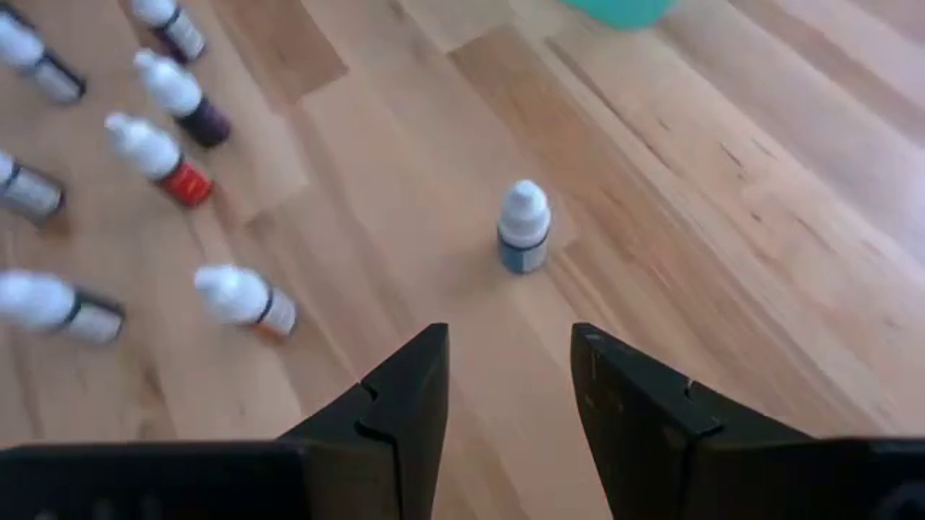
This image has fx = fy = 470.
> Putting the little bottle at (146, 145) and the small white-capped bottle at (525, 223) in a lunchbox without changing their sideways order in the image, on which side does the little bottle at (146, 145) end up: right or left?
left
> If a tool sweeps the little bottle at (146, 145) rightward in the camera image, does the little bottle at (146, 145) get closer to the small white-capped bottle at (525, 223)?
yes
